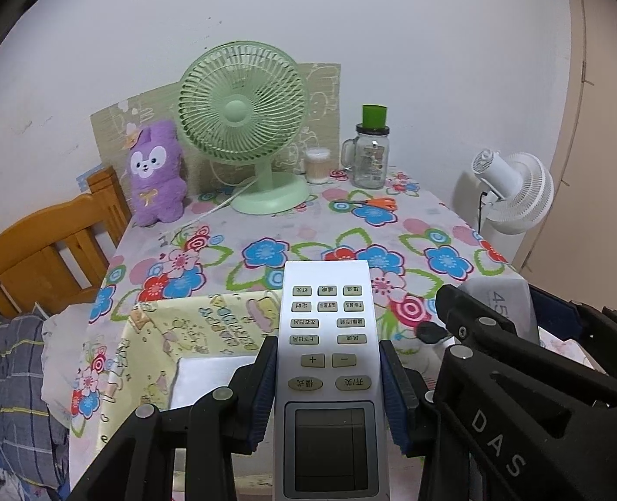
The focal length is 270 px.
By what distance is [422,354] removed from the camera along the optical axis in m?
0.263

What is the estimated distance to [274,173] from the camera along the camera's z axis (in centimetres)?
61.1

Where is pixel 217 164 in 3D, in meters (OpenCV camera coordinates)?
(-0.221, -0.210, 0.597)

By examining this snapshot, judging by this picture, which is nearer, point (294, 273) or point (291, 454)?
point (291, 454)

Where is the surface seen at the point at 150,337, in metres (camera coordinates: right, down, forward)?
(-0.154, 0.079, 0.215)

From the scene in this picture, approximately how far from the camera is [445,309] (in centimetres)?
11.5

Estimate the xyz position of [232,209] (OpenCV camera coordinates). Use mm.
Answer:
(-159, -88, 541)

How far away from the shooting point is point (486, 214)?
0.716 metres

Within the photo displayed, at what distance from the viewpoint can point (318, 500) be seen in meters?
0.061

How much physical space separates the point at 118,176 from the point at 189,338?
528 millimetres

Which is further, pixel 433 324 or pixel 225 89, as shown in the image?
pixel 225 89

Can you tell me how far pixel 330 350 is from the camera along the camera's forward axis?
10.5 cm

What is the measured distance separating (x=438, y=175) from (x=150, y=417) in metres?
0.910

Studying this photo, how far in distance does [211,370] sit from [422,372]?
225 millimetres

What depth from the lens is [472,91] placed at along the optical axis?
0.605 meters

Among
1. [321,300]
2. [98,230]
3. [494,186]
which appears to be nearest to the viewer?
[321,300]

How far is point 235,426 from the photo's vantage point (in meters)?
0.063

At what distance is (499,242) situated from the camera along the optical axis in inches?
42.98

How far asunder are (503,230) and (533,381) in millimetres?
857

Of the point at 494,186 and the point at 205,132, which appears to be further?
the point at 494,186

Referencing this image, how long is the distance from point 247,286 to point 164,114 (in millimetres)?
448

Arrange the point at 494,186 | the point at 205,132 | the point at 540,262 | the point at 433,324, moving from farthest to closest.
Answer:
the point at 540,262 → the point at 494,186 → the point at 205,132 → the point at 433,324

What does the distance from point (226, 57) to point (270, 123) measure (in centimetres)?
13.2
